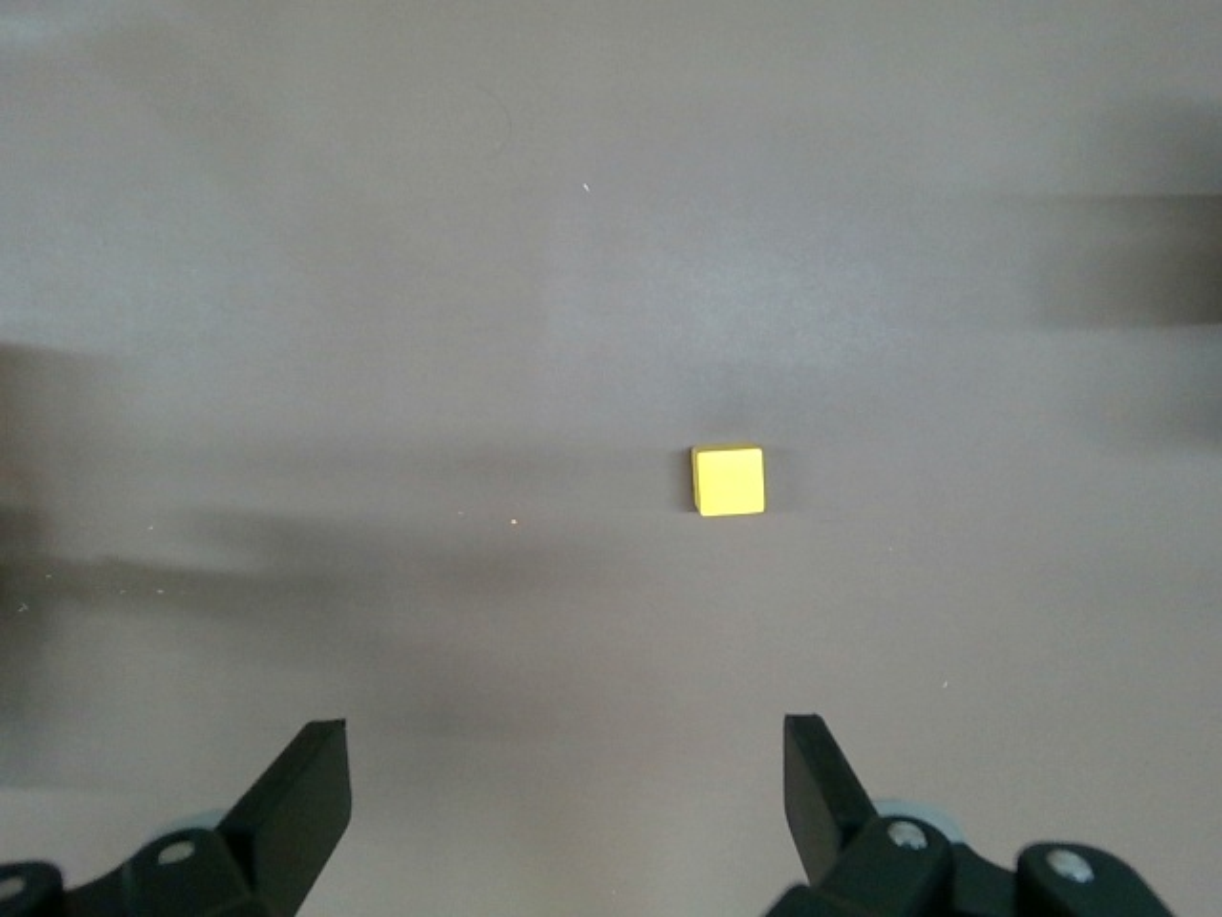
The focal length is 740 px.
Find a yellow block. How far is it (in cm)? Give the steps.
Position in the image: (728, 472)
Edges: (726, 446), (731, 515)
Span in the image = sqrt((731 - 726)^2 + (515 - 446)^2) = 69 px
Physical span: about 5.2 cm
Depth = focal length * physical span / span in the image = 740 * 5.2 / 69 = 55.8 cm
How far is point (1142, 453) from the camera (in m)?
0.597
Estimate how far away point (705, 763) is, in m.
0.639
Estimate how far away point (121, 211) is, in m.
0.592
